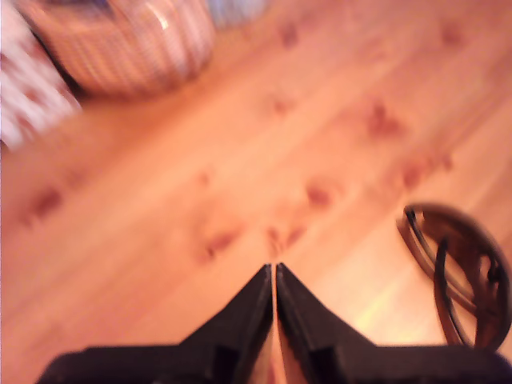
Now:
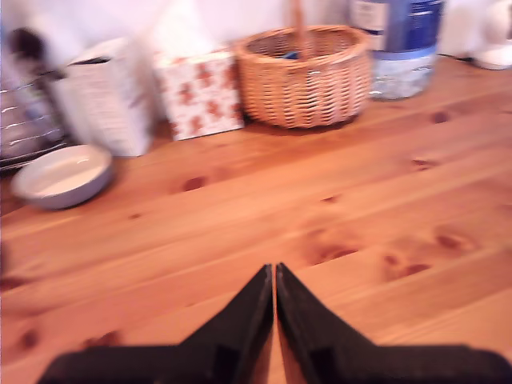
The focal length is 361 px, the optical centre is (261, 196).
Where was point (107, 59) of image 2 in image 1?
out of view
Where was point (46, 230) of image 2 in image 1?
out of view
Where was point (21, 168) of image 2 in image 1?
out of view
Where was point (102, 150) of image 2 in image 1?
out of view
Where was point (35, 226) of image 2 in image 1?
out of view
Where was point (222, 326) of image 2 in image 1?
on the gripper
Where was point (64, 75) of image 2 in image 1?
out of view
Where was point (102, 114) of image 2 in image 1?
out of view
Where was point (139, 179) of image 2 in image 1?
out of view
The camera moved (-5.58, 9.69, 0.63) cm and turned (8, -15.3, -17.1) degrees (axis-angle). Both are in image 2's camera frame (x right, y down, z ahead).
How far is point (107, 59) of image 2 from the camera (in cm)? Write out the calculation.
Match in image 1: out of view, so can't triangulate
Estimated depth ≈ 48.5 cm
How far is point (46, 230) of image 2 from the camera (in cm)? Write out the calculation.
Match in image 1: out of view, so can't triangulate
Estimated depth ≈ 45.8 cm
